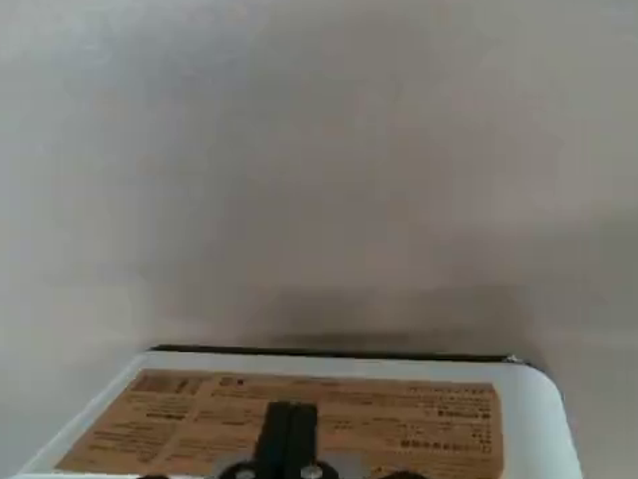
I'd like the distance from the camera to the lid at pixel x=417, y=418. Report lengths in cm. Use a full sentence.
Looking through the camera, the lid at pixel x=417, y=418 is about 18.0cm away.
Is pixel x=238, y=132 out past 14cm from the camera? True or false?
true
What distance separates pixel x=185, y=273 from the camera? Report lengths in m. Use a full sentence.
Relative to the camera, pixel x=185, y=273 sits at a depth of 0.236m.
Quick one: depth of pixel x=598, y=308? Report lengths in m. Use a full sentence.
Along the camera's viewing axis, pixel x=598, y=308 is 0.194m out.
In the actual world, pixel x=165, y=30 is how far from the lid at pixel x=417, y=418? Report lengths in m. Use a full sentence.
The estimated distance from the lid at pixel x=417, y=418 to pixel x=165, y=30 is 0.165m.
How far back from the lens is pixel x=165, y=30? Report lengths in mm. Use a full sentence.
From the lens, pixel x=165, y=30 is about 190mm away.
